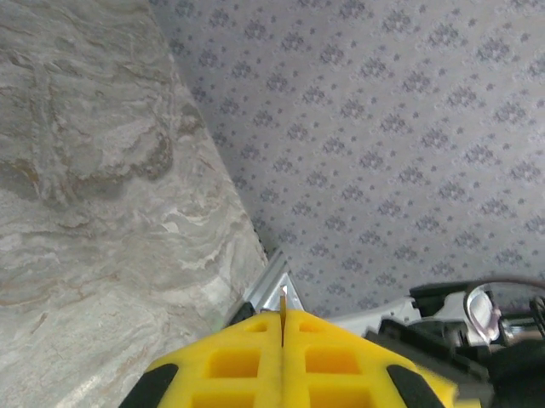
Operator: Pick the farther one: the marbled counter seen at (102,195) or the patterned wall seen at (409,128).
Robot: patterned wall
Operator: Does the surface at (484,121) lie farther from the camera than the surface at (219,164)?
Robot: No.
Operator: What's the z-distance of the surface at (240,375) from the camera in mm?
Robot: 72
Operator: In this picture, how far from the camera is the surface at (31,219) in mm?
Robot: 379
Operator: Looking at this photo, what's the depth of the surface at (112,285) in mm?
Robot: 442
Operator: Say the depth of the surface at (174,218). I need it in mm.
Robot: 576
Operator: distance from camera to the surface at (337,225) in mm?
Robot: 801
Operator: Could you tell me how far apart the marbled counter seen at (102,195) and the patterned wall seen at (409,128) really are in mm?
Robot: 567
